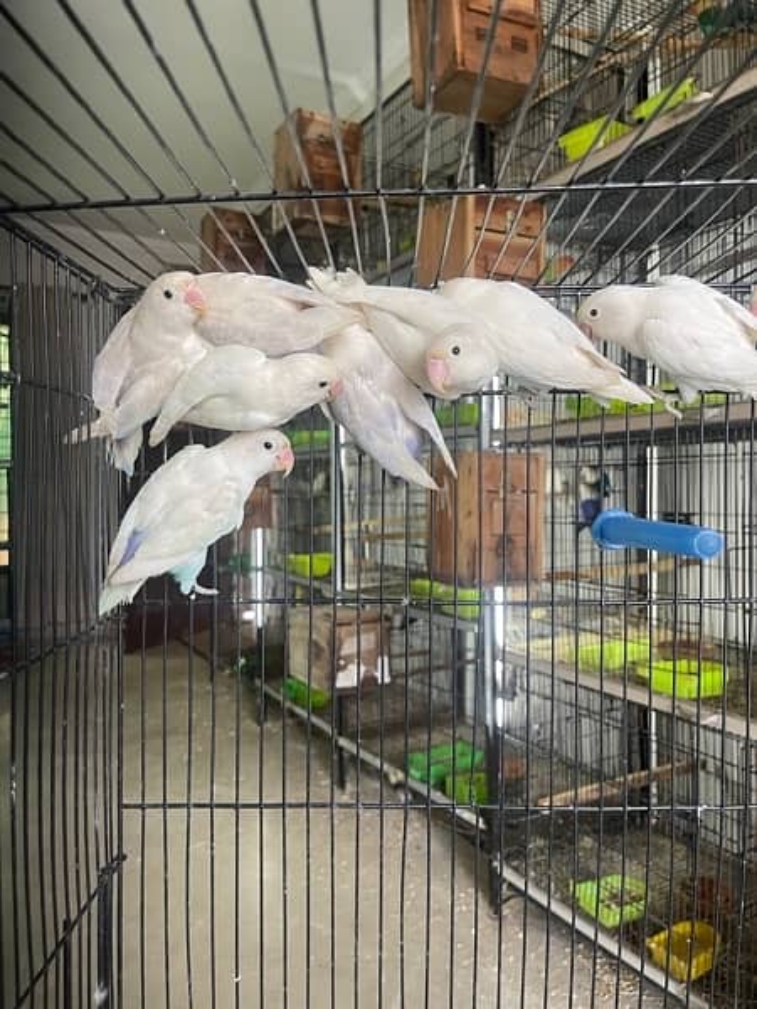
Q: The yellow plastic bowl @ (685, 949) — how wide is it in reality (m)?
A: Approx. 0.10 m.
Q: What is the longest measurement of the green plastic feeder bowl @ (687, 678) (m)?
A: Approx. 0.14 m.
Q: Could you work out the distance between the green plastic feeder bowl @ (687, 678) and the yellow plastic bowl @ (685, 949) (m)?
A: Approx. 0.40 m.
